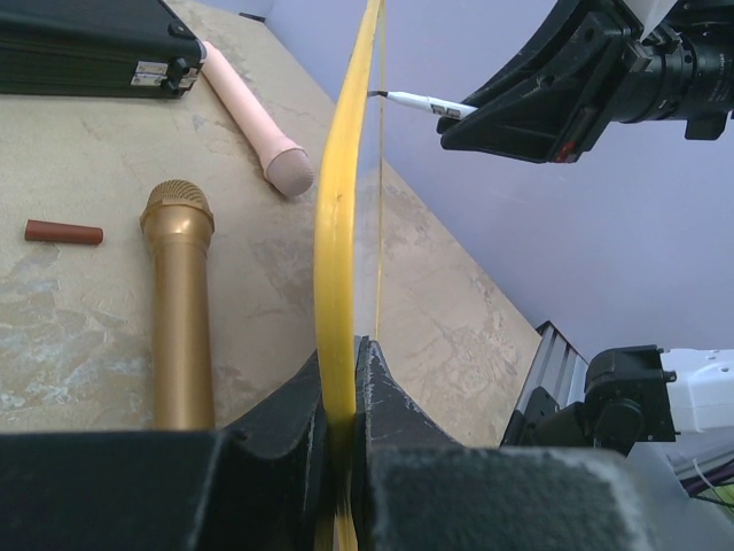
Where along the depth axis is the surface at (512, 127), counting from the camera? I'd estimate 0.313 meters.
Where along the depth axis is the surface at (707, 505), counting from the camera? I'd estimate 0.666 meters.
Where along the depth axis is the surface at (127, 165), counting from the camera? I'd estimate 0.359 meters.
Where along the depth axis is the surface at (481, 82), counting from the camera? I'd estimate 0.669 meters.
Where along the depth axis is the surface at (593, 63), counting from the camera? I'd estimate 0.267 meters.
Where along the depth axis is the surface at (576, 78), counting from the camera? I'd estimate 0.278 meters.
